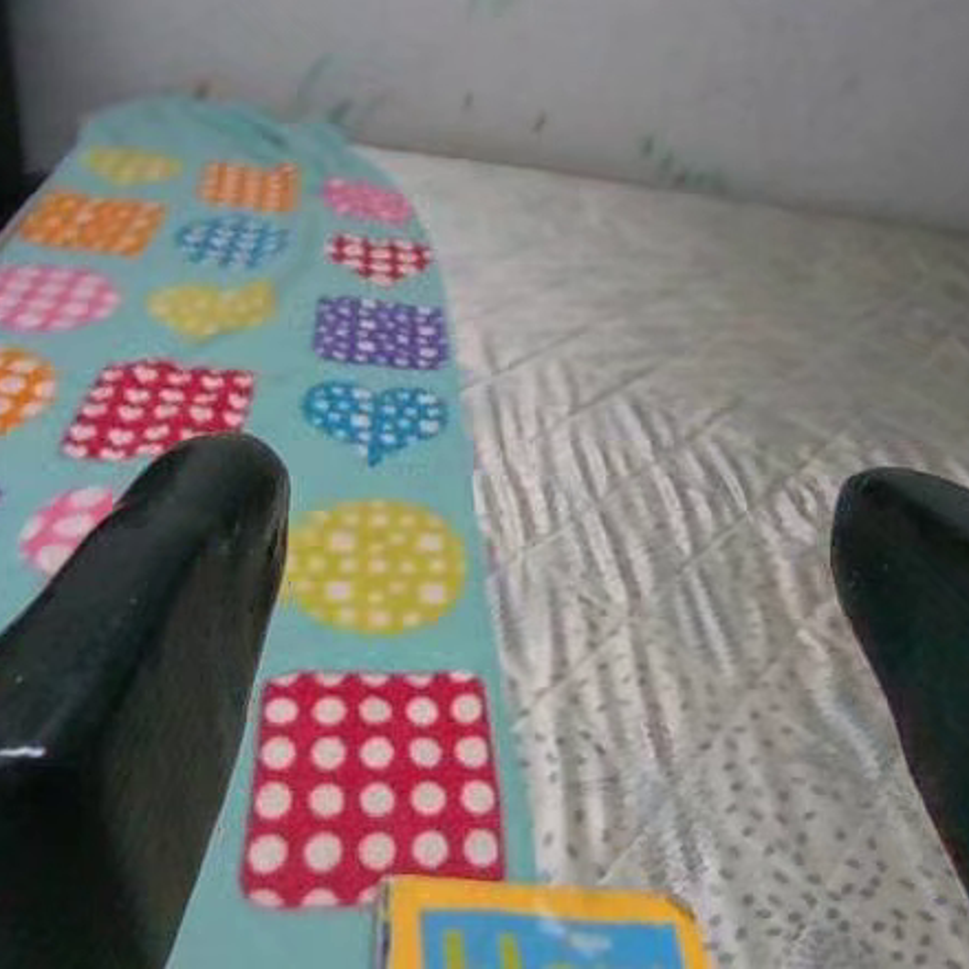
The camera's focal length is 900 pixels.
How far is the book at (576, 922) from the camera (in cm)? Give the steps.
Physical size ≈ 15.7 cm
Edges: (384, 922), (697, 922)
Size in the image = 697 - 384 = 313 px
Depth = focal length · physical size / size in the image = 900 · 15.7 / 313 = 45.1 cm
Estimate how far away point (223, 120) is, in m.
1.230
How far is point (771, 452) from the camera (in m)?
0.834
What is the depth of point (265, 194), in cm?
107.4
